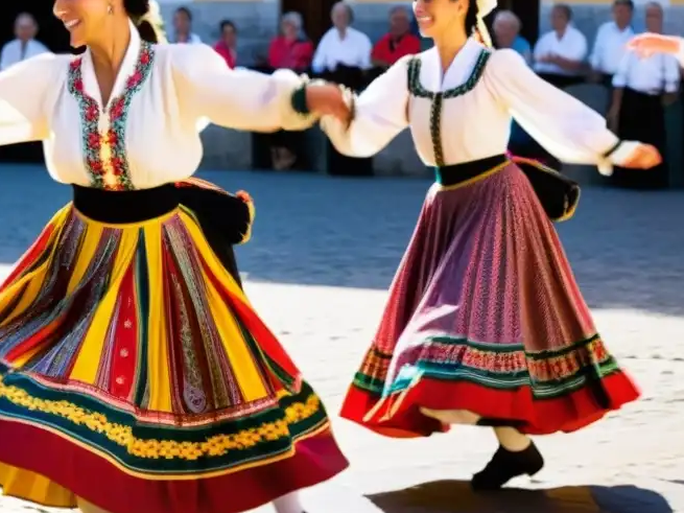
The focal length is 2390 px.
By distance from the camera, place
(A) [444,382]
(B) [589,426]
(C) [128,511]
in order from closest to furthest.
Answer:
1. (C) [128,511]
2. (A) [444,382]
3. (B) [589,426]

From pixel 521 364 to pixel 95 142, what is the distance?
1658 millimetres

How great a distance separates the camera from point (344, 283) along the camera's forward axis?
1231cm

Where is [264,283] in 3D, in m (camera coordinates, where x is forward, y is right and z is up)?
(12.40, -0.40, -0.14)

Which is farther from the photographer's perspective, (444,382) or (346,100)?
(444,382)

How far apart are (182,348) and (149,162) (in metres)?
0.47

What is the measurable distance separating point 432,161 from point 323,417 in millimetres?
1546

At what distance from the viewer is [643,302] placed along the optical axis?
37.5 feet

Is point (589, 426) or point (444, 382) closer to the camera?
point (444, 382)

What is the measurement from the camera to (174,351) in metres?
5.83

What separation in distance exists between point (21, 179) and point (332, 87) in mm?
15371

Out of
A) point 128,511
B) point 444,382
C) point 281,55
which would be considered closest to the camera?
point 128,511

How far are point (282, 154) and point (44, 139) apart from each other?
53.3ft

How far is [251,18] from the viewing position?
26359 millimetres

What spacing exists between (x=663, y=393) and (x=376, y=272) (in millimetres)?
4243

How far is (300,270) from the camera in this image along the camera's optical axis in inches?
512

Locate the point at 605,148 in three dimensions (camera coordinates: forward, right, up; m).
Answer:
(7.02, 0.78, 0.32)

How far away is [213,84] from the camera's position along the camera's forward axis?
5920 millimetres

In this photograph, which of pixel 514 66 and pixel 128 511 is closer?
pixel 128 511

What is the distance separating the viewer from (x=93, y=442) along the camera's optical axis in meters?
5.63

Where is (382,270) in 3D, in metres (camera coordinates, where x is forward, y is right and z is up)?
(12.99, 0.22, -0.07)

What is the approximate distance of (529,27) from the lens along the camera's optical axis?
25181 millimetres

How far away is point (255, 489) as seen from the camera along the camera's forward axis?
5.76 metres
